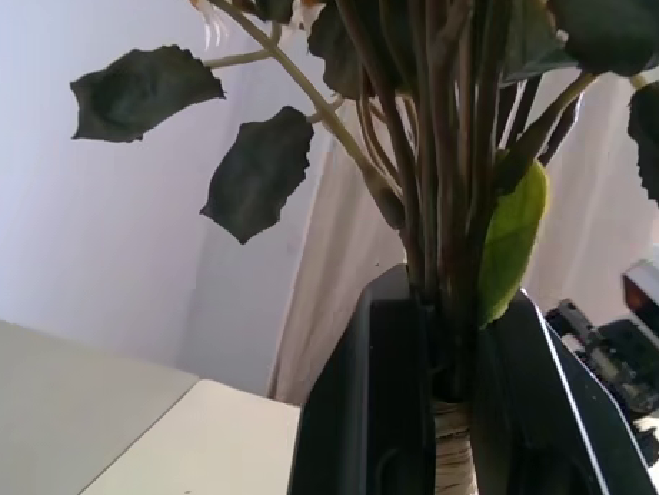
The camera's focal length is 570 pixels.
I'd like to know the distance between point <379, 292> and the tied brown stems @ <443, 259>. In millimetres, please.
11 millimeters
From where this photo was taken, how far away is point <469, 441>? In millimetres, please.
81 millimeters
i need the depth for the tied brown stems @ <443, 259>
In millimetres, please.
75 millimeters
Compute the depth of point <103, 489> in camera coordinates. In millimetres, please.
500 millimeters
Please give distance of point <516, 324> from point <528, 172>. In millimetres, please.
20 millimeters
